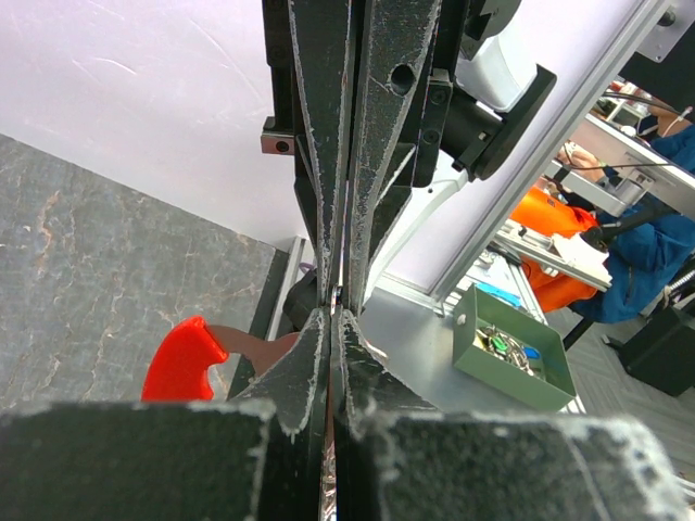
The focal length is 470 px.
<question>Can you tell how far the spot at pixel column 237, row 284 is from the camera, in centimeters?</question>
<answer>In this image, the depth of the spot at pixel column 237, row 284 is roughly 70.2 centimeters.</answer>
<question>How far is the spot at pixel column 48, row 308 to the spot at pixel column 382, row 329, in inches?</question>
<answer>Measured in 3D, the distance from the spot at pixel column 48, row 308 to the spot at pixel column 382, row 329 is 18.6 inches.</answer>
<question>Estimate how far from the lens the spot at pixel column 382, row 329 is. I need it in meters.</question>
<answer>Looking through the camera, the spot at pixel column 382, row 329 is about 0.770 meters away.</answer>
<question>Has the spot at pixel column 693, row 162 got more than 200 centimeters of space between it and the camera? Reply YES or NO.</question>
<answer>NO</answer>
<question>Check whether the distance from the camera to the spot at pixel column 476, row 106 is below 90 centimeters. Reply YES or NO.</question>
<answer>YES</answer>
